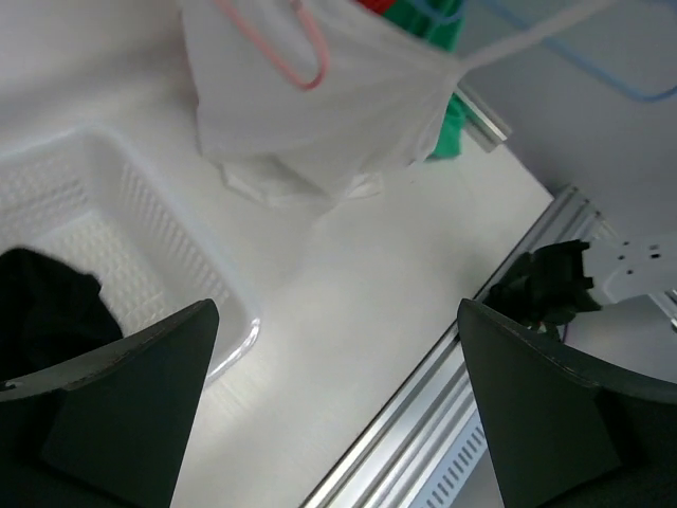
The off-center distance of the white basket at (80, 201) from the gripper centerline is 271 mm left.
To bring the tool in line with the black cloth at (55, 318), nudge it left.
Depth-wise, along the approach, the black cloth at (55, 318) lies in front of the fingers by 83 mm.
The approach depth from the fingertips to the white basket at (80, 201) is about 238 mm.
